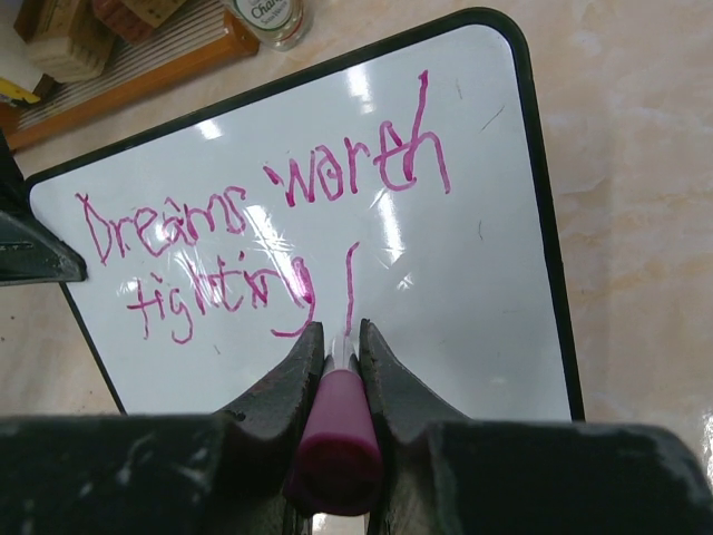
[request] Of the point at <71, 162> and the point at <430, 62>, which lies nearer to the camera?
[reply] point at <430, 62>
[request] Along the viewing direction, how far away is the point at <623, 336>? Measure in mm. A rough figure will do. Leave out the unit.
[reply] 231
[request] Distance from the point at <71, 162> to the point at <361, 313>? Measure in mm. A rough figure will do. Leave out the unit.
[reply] 189
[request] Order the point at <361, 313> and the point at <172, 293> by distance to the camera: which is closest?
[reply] point at <361, 313>
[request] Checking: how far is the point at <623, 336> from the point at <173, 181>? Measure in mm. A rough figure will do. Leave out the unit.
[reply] 252
